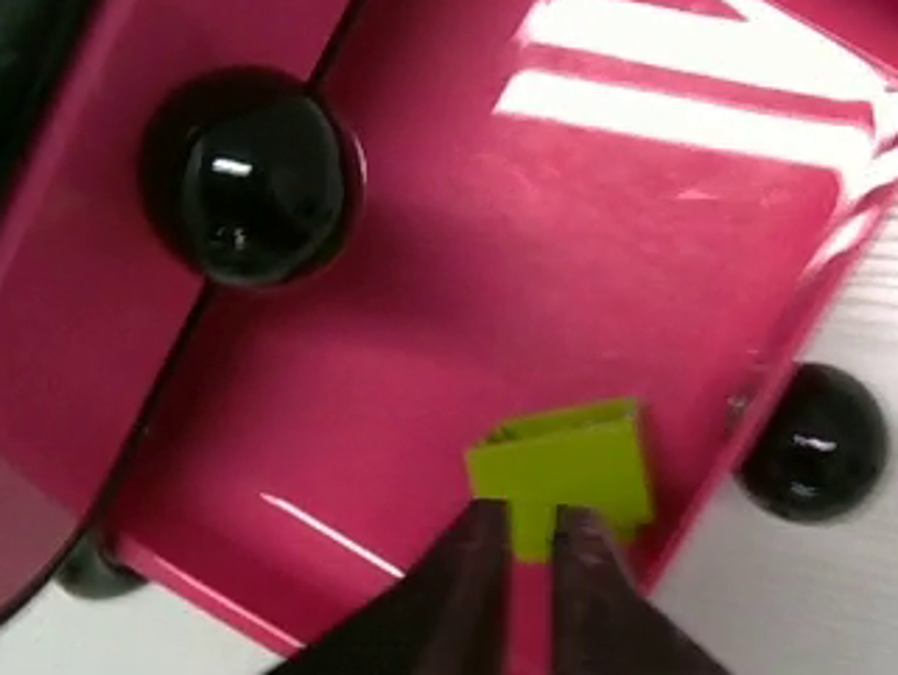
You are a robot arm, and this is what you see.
1. If something struck the black knob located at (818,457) on its right as seen in the photo, would the black knob move toward the middle or the edge of the frame?
A) the middle
B) the edge
A) the middle
2. After a top-bottom mirror of this image, would the black knob sit in the right or left half?
A) right
B) left
A) right
